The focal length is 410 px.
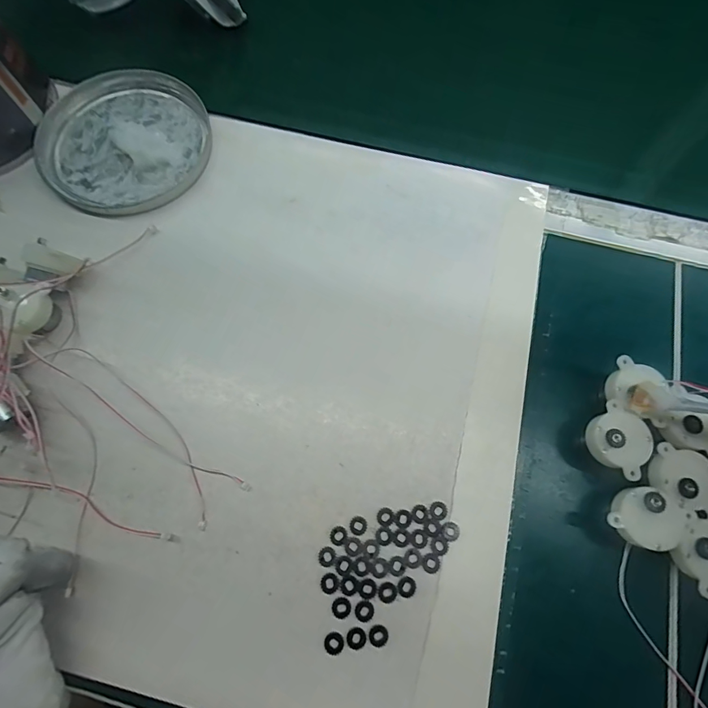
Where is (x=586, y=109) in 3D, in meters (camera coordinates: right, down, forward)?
(0.453, -0.476, 0.794)

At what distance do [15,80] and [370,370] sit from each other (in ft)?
1.084

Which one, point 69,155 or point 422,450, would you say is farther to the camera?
point 69,155

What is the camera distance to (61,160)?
320 millimetres

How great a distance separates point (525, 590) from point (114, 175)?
40.2 centimetres

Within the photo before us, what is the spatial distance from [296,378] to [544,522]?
17.7 centimetres

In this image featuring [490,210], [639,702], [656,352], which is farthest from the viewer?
[490,210]

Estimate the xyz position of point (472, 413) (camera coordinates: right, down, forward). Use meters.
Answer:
(0.077, 0.038, 0.264)

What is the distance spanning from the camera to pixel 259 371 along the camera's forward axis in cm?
27.0

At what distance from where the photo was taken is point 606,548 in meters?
0.239

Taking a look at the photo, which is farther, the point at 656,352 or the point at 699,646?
the point at 656,352

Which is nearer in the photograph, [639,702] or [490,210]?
[639,702]

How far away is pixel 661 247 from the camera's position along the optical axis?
303 millimetres

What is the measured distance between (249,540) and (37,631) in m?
0.101

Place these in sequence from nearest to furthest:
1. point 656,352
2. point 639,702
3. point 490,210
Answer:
point 639,702 < point 656,352 < point 490,210

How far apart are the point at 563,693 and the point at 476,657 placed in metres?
0.050

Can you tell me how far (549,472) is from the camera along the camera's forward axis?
0.254 meters

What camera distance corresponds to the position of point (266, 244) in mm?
302

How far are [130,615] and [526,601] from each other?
22.1 cm

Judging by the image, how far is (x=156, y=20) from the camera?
376mm

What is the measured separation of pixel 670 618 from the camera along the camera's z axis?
229mm

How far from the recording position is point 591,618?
0.229 metres

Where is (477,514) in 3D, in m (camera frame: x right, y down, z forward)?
(0.074, 0.096, 0.244)
